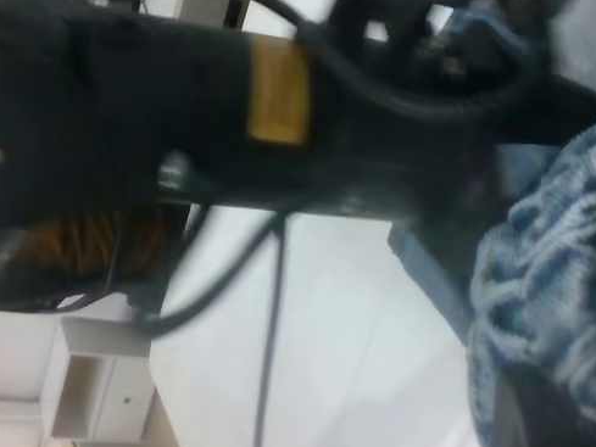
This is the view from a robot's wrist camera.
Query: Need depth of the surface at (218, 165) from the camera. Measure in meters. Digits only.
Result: 0.246
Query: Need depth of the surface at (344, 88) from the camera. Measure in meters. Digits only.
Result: 0.249
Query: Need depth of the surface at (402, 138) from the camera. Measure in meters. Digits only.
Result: 0.259
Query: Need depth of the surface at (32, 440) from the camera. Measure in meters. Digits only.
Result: 3.241
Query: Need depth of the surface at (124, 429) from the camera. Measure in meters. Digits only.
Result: 3.216
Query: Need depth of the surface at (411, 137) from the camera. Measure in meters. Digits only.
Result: 0.260
